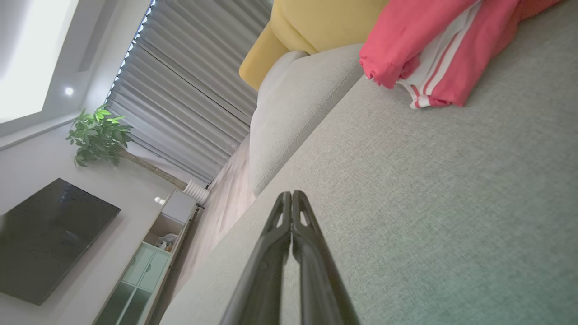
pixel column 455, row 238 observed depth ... 13 cm
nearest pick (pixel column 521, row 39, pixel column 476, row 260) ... Pixel column 476, row 260
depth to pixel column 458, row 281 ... 12 cm
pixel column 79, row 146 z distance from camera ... 267 cm
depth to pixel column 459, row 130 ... 16 cm
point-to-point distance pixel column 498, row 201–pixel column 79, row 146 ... 377 cm
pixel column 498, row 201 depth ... 12 cm
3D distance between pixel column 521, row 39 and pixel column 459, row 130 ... 9 cm
